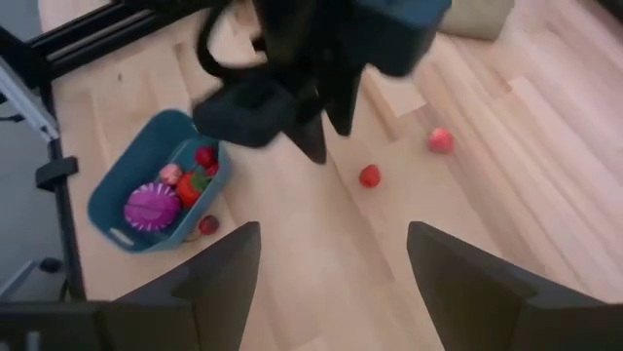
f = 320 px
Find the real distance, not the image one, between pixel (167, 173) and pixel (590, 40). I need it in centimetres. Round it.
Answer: As the crow flies, pixel (167, 173) to pixel (590, 40) is 54 cm.
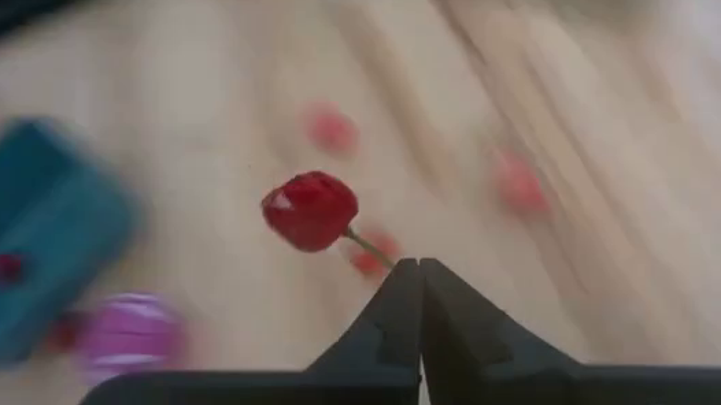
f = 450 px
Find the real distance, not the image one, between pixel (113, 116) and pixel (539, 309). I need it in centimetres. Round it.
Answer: As the crow flies, pixel (113, 116) to pixel (539, 309) is 36 cm.
